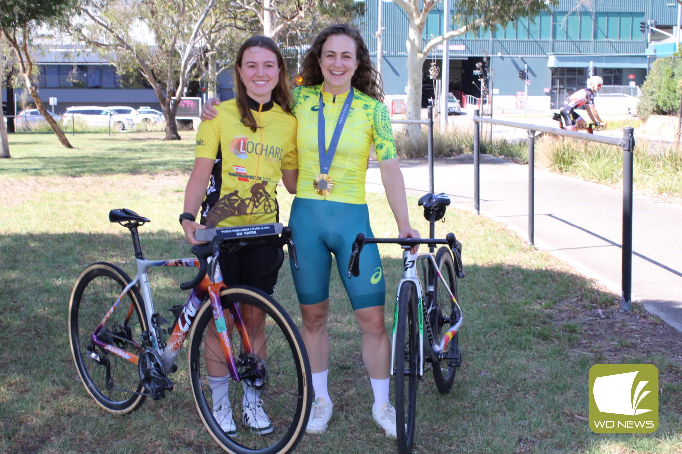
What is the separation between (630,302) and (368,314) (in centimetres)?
288

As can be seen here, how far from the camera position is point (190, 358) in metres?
3.19

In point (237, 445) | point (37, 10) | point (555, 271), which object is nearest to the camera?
point (237, 445)

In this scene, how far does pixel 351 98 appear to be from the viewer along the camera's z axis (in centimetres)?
330

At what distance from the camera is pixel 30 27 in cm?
1975

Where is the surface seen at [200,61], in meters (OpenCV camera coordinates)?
(-7.95, -9.37, 36.53)

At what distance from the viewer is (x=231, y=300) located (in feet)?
9.93

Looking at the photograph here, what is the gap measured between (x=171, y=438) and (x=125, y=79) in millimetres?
57366

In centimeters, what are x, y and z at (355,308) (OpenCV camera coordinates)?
(7, 42, 330)

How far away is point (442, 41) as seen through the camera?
18.7m

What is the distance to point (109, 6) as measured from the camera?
26.8 metres

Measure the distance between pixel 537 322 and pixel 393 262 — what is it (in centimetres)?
206

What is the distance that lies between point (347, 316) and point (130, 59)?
27.6 meters

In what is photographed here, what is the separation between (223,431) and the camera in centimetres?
321

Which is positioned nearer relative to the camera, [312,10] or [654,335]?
[654,335]

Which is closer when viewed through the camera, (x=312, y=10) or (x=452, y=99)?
(x=312, y=10)

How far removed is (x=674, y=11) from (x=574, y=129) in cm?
5814

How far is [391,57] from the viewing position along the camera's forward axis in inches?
2406

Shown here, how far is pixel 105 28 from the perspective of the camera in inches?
1083

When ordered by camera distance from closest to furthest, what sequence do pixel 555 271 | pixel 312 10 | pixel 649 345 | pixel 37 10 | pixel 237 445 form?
pixel 237 445 → pixel 649 345 → pixel 555 271 → pixel 37 10 → pixel 312 10

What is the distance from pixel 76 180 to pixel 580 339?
11.3 metres

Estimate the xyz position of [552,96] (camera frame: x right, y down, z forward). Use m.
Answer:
(20.35, -12.50, 61.97)

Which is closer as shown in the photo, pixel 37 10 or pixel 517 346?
pixel 517 346
